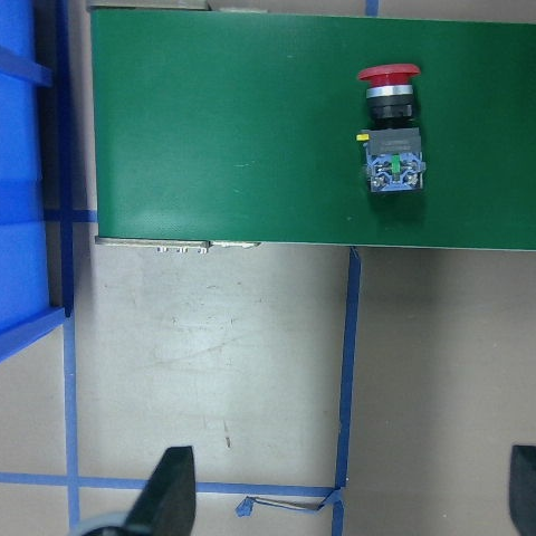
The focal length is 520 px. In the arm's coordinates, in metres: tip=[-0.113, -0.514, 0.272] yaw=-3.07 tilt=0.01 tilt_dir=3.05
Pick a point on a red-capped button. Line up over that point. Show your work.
Red-capped button: pixel (394, 73)
Where the gripper would land: (329, 299)
Gap right in the picture ≈ 0.043 m
Gap up in the picture ≈ 0.165 m
Picture right, in the arm's axes = (cos(yaw), sin(yaw)) = (cos(-3.07), sin(-3.07)) = (-0.997, -0.072)
Picture up, in the arm's axes = (-sin(yaw), cos(yaw)) = (0.072, -0.997)
Move = gap right × picture right + gap up × picture up = 0.043 × (-0.997, -0.072) + 0.165 × (0.072, -0.997) = (-0.031, -0.168) m
Goal = tip + move = (-0.113, -0.514) + (-0.031, -0.168) = (-0.144, -0.682) m
Distance to move = √((-0.031)² + (-0.168)²) = 0.171 m
Already lined up (within 0.02 m)? 0.171 ≥ 0.02, so no
